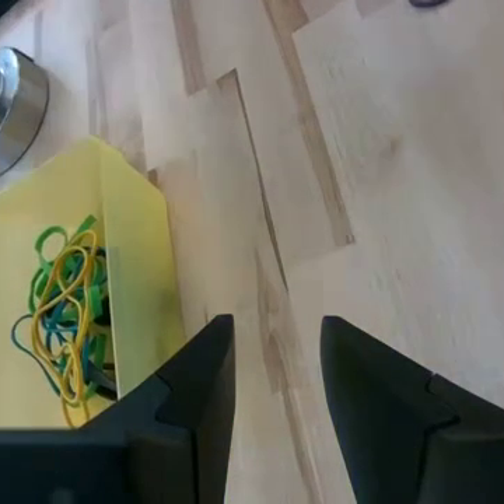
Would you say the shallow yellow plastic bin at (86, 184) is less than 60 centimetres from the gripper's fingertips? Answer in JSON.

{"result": true}

